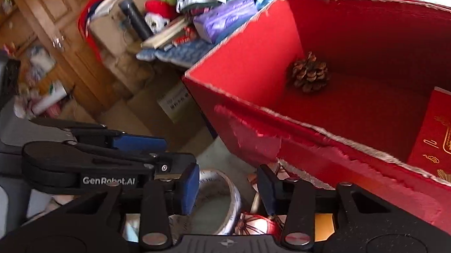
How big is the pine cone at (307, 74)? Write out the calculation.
Physical size ≈ 4.7 cm
Edge pixels: (297, 88), (319, 60)
Apparent size = √((319 - 297)² + (88 - 60)²) = 36 px
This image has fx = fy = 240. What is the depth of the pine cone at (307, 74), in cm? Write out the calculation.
Depth = focal length × physical size / apparent size = 240 × 4.7 / 36 = 31.3 cm
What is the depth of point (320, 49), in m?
0.293
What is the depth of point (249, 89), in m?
0.284
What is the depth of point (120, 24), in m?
0.948
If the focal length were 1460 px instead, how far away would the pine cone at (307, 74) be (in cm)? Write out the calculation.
Depth = focal length × physical size / apparent size = 1460 × 4.7 / 36 = 190.6 cm
